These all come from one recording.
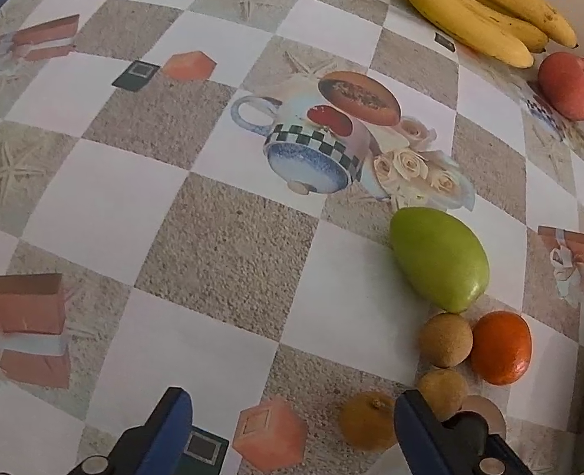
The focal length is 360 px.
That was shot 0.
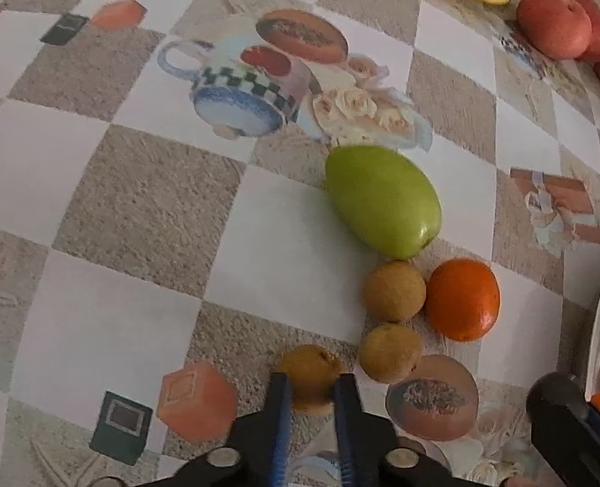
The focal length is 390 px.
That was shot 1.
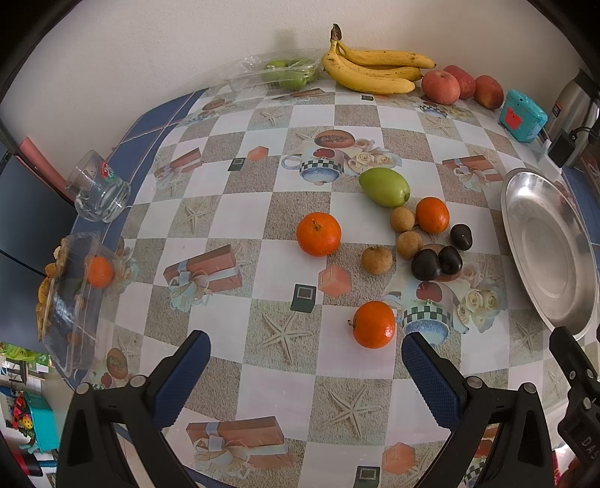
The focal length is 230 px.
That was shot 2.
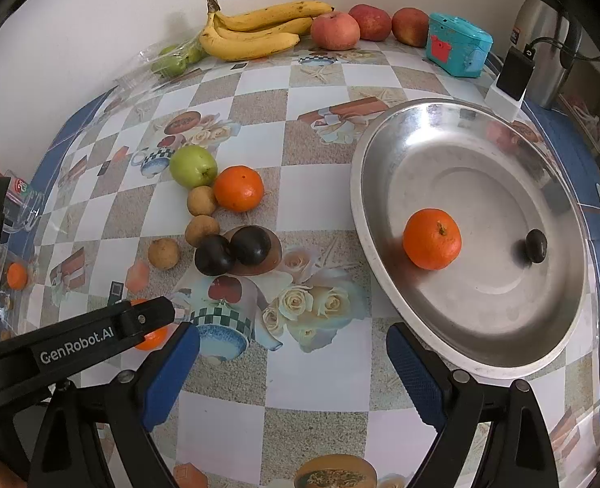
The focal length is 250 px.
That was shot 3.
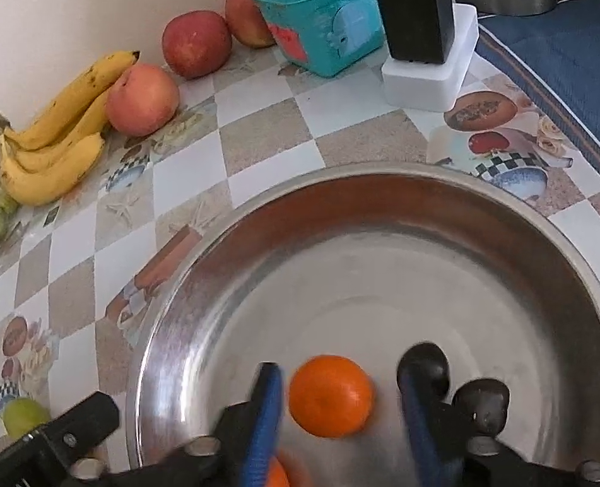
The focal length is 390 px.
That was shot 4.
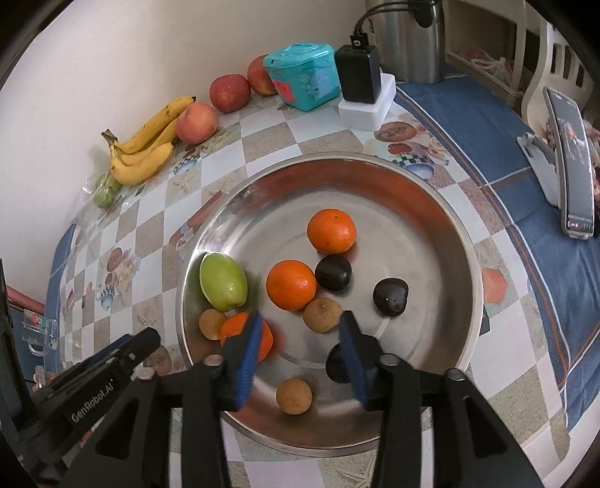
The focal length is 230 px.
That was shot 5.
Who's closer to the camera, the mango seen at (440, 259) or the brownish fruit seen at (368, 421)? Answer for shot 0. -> brownish fruit
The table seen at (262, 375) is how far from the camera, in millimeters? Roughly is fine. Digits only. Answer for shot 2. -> 183
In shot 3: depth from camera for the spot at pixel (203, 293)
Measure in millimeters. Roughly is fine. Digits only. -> 168
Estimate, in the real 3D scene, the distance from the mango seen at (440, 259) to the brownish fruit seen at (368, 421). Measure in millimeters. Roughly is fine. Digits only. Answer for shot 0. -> 72
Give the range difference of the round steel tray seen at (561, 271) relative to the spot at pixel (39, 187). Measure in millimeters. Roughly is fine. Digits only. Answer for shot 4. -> -208
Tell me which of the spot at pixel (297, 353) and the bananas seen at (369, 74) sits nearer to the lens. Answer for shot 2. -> spot at pixel (297, 353)
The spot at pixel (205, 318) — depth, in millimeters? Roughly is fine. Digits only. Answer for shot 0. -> 143
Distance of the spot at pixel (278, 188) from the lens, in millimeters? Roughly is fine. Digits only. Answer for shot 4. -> 206
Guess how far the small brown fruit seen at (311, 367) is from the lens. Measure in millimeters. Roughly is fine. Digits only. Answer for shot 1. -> 127
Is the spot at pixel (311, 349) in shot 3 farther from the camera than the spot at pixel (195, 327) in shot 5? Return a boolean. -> false
